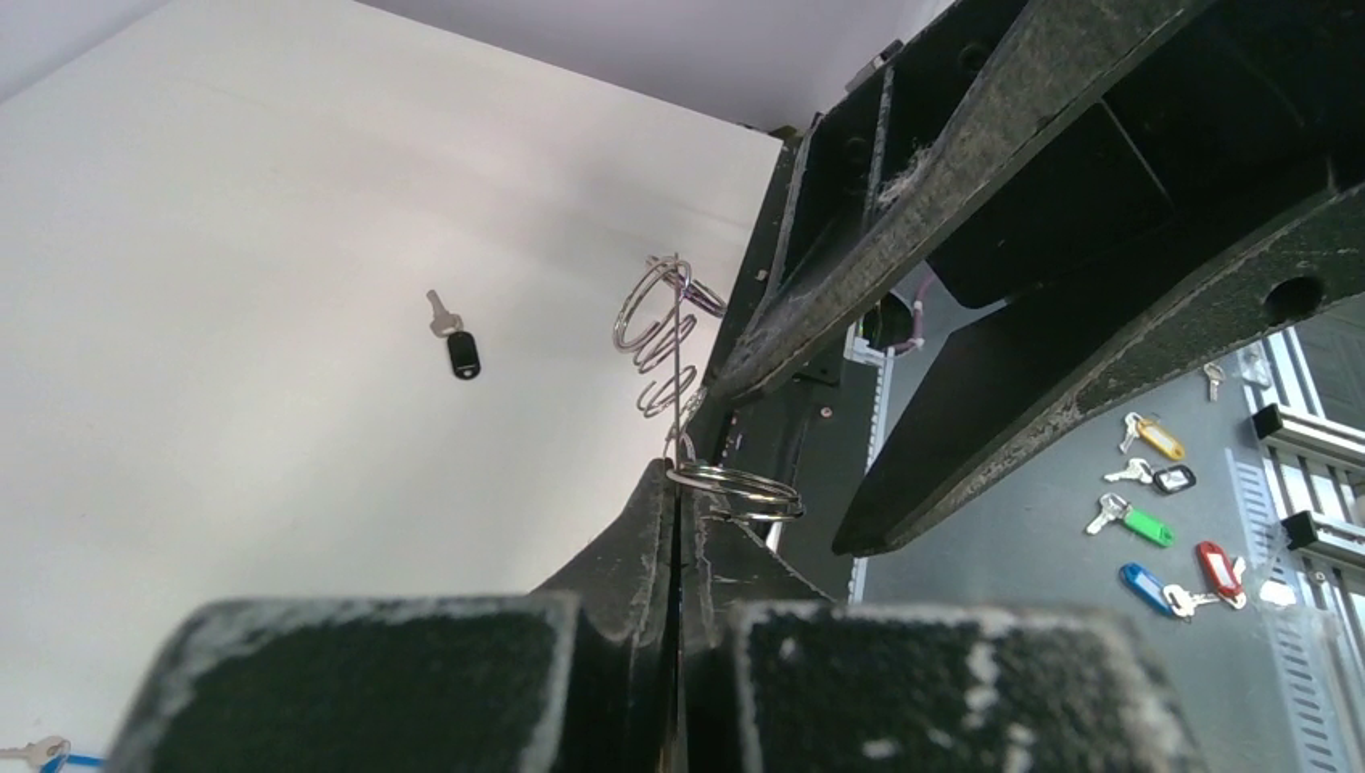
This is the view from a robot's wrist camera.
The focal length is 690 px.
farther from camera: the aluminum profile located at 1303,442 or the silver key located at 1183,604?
The aluminum profile
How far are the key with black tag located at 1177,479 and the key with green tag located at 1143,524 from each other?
7.5cm
